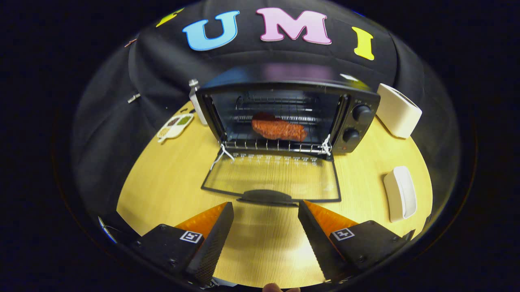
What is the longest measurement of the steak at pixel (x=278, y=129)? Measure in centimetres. Roughly 10.6 cm.
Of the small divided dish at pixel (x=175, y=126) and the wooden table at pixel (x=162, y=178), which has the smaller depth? The wooden table is in front.
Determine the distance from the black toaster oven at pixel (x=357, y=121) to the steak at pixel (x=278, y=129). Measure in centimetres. 15.0 cm
